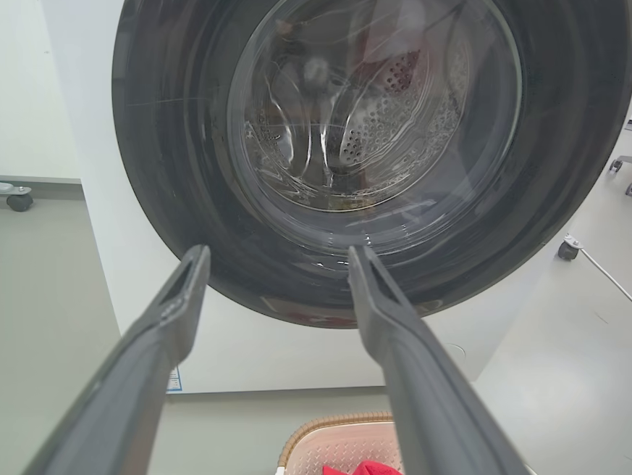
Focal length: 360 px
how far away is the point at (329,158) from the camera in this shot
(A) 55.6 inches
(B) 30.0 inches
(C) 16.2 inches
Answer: C
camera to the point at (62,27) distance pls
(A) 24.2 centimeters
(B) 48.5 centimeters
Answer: A
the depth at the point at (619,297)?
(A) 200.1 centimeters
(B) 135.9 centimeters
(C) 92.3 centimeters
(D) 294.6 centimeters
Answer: C
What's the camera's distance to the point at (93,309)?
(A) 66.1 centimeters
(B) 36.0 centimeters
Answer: A
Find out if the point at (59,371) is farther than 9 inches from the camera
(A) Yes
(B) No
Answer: A
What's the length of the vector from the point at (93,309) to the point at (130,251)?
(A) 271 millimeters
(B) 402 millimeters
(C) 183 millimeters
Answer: B
